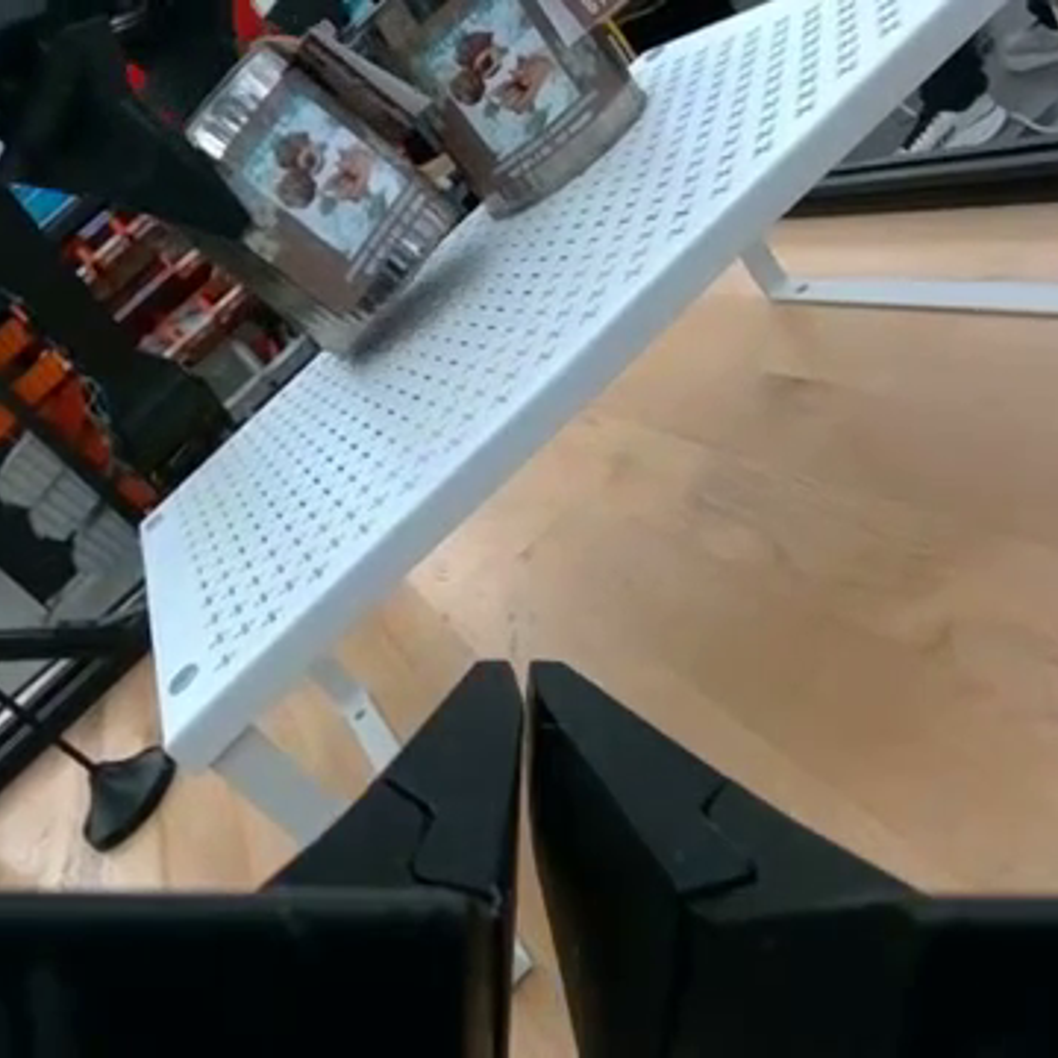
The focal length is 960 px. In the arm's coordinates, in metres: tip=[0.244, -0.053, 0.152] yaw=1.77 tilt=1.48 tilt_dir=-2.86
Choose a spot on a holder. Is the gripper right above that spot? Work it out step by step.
Holder: pixel (327, 171)
Where the gripper would land: below the image
Offset right in the image ≈ -0.016 m
Offset up in the image ≈ 0.259 m
Image right, in the arm's axes = (cos(yaw), sin(yaw)) = (cos(1.77), sin(1.77)) = (-0.198, 0.980)
Image up, in the arm's axes = (-sin(yaw), cos(yaw)) = (-0.980, -0.198)
Move = offset right × image right + offset up × image up = -0.016 × (-0.198, 0.980) + 0.259 × (-0.980, -0.198) = (-0.251, -0.067) m
Target = tip + move = (0.244, -0.053) + (-0.251, -0.067) = (-0.007, -0.120) m
Distance to move = √((-0.251)² + (-0.067)²) = 0.260 m
Lined up (within 0.02 m)? 0.260 ≥ 0.02, so no
